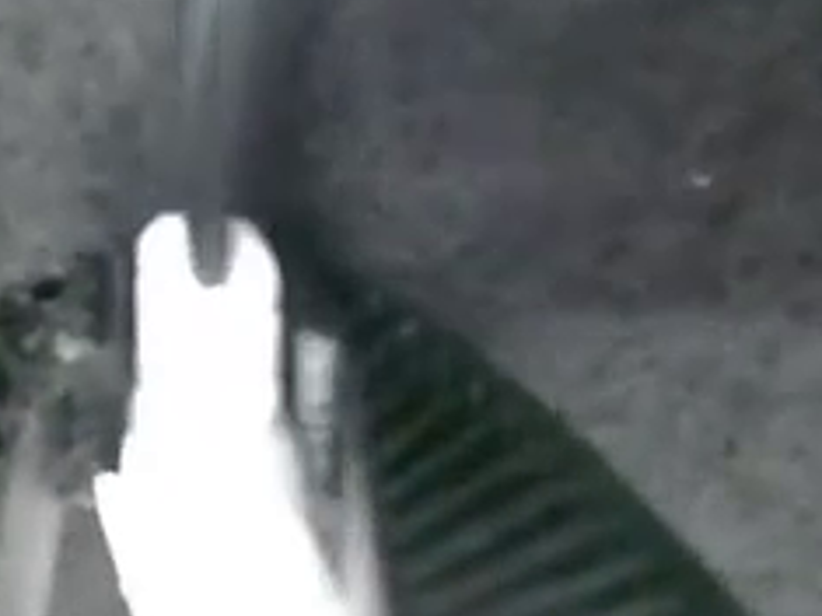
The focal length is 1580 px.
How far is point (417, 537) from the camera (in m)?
0.10
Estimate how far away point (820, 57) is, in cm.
10.4
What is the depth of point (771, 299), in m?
0.12
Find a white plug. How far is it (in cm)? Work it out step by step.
Pixel: (208, 495)
Opposite edges: (97, 497), (299, 455)
Apparent size = sqrt((299 - 97)^2 + (497 - 455)^2) = 206 px
Actual size ≈ 1.6 cm
Distance from the camera = focal length * actual size / apparent size = 1580 * 1.6 / 206 = 12.3 cm
